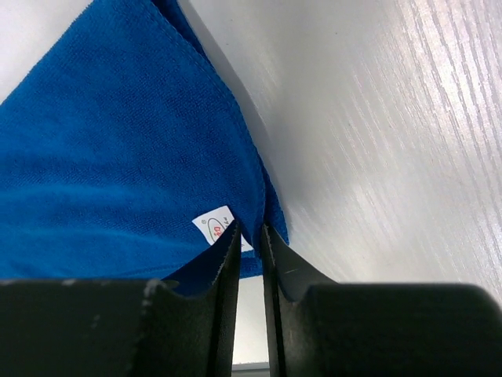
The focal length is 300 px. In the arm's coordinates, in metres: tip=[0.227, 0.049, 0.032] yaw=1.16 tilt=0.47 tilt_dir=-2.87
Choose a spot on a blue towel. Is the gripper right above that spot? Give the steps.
Blue towel: pixel (126, 141)
Going straight down, the gripper lands at: (259, 202)
Gap right in the picture ≈ -0.080 m
Gap up in the picture ≈ 0.027 m
Picture right, in the arm's axes = (cos(yaw), sin(yaw)) = (cos(1.16), sin(1.16)) = (0.399, 0.917)
Picture up, in the arm's axes = (-sin(yaw), cos(yaw)) = (-0.917, 0.399)
Move = gap right × picture right + gap up × picture up = -0.080 × (0.399, 0.917) + 0.027 × (-0.917, 0.399) = (-0.057, -0.063) m
New position = tip + move = (0.227, 0.049) + (-0.057, -0.063) = (0.170, -0.014) m
Distance to move = √((-0.057)² + (-0.063)²) = 0.085 m
Lined up (within 0.02 m)? 0.085 ≥ 0.02, so no
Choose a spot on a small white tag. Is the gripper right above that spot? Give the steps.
Small white tag: pixel (212, 223)
Going straight down, the gripper lands at: (259, 202)
Gap right in the picture ≈ -0.031 m
Gap up in the picture ≈ -0.022 m
Picture right, in the arm's axes = (cos(yaw), sin(yaw)) = (cos(1.16), sin(1.16)) = (0.399, 0.917)
Picture up, in the arm's axes = (-sin(yaw), cos(yaw)) = (-0.917, 0.399)
Move = gap right × picture right + gap up × picture up = -0.031 × (0.399, 0.917) + (-0.022) × (-0.917, 0.399) = (0.008, -0.037) m
New position = tip + move = (0.227, 0.049) + (0.008, -0.037) = (0.235, 0.012) m
Distance to move = √(0.008² + (-0.037)²) = 0.038 m
Lined up (within 0.02 m)? 0.038 ≥ 0.02, so no
